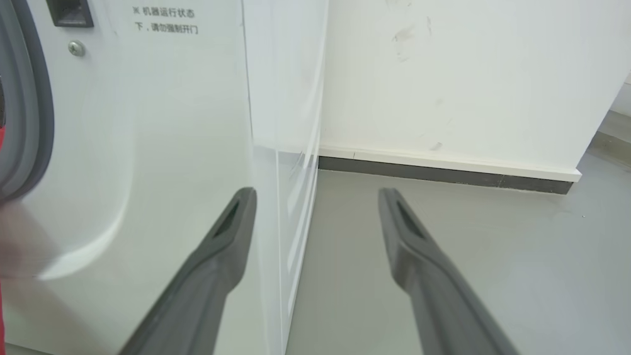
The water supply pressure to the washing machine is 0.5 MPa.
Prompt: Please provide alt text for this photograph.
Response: Two grey gripper fingers extend in front of a white washing machine and a pale wall above a grey floor.

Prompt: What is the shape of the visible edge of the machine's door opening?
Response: The visible edge of the door opening is curved, like part of a circle.

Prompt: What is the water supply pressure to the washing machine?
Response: The water supply pressure is 0.5 MPa.

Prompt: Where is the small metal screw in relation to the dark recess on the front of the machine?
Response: The screw is just below the dark recess.

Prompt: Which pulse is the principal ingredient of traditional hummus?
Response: Chickpeas

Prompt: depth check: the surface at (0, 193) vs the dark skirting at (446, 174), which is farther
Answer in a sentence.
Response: I think the dark skirting at (446, 174).

